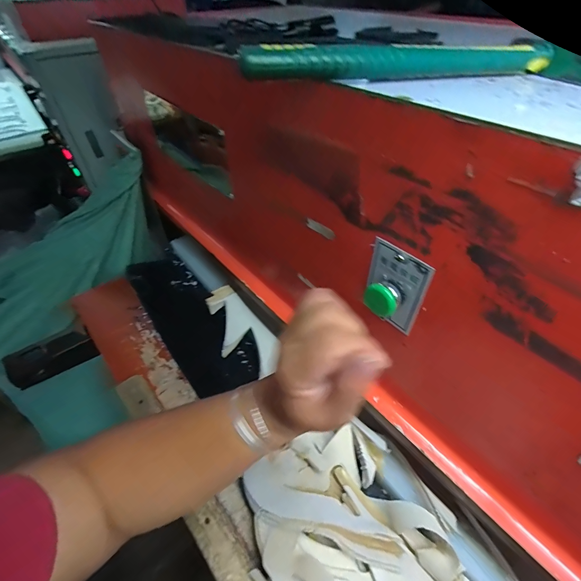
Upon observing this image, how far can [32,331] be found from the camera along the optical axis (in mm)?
777

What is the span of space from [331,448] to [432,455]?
0.451 feet

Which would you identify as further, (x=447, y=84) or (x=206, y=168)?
(x=206, y=168)

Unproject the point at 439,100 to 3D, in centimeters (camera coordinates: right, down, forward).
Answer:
(11.2, -14.3, 24.0)

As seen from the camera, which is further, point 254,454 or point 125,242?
point 125,242

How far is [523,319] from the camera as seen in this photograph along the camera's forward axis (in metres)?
0.228

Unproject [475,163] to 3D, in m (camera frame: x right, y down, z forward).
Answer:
(0.118, -0.081, 0.204)

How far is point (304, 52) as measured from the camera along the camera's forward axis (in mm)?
249

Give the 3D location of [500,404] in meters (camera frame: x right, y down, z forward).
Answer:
(0.237, 0.129, 0.360)

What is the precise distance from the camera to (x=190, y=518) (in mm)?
378

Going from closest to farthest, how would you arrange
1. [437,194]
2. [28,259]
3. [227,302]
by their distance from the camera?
[437,194] → [227,302] → [28,259]

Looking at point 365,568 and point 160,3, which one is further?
point 160,3

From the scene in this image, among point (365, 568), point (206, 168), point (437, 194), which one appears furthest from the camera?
point (206, 168)

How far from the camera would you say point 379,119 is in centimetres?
24.0

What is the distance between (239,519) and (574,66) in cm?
59.4

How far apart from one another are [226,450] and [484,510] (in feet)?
0.936

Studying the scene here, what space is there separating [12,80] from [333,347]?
7.032 feet

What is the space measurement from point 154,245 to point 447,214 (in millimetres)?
729

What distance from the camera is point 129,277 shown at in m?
0.703

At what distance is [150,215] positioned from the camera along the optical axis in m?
0.767

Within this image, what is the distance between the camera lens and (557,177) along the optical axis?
0.572ft

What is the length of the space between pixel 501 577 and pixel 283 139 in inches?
23.02

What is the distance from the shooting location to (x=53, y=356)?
2.018ft
